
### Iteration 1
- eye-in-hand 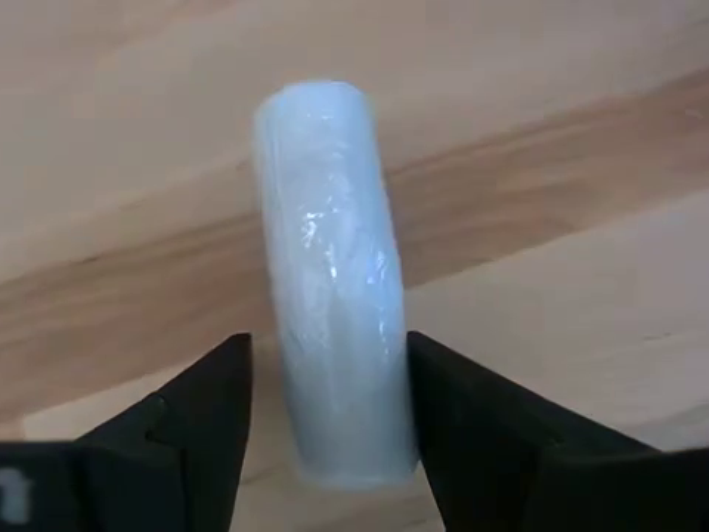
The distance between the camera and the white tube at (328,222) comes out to 9.5 cm.
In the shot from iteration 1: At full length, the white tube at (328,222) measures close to 8.3 cm.

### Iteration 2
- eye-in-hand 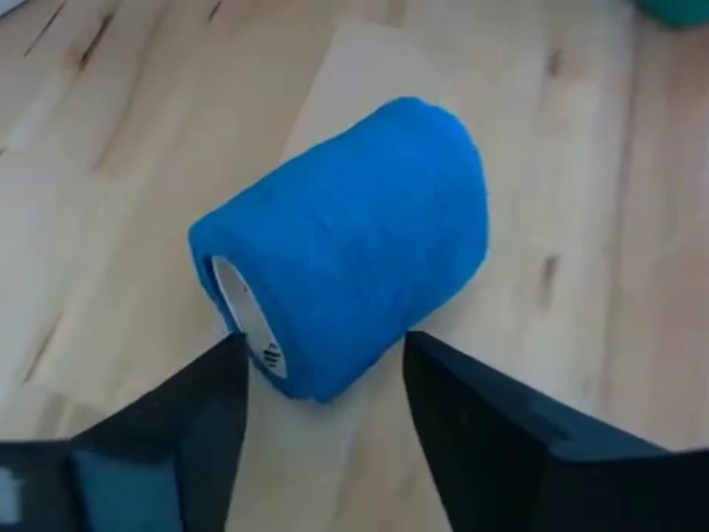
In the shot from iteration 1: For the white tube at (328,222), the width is 2.7 cm.
